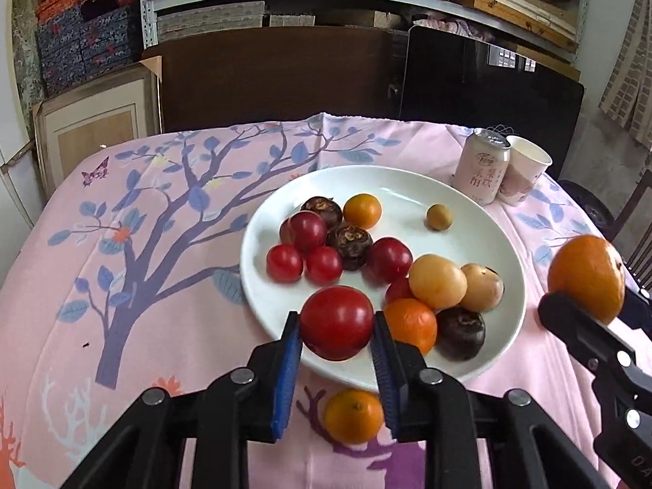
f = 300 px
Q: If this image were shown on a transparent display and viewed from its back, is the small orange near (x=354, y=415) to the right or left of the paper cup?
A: Right.
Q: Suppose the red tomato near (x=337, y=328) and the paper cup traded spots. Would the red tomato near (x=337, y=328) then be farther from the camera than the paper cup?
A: Yes.
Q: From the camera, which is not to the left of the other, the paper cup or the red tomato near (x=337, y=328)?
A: The paper cup.
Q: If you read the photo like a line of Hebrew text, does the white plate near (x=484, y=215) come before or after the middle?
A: Before.
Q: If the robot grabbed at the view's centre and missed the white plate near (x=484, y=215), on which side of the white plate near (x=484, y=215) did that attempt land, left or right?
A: Left.
